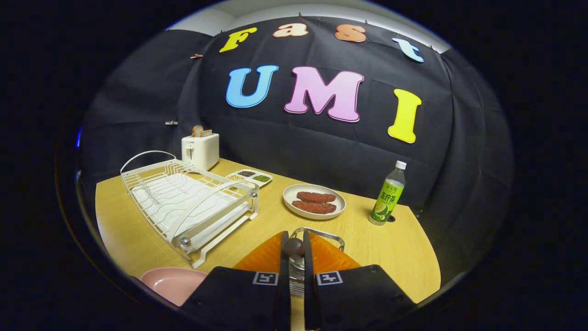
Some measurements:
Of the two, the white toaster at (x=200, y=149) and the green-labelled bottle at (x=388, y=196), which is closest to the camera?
Going with the green-labelled bottle.

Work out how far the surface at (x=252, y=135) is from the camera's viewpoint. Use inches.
Roughly 27.7 in.

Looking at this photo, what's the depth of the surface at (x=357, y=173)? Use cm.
About 63.8 cm from the camera.

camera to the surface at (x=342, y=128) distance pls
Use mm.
The surface at (x=342, y=128) sits about 601 mm away.

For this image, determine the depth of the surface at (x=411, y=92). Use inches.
18.4 in, roughly.

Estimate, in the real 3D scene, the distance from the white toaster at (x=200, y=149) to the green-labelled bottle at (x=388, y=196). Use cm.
They're about 65.2 cm apart.

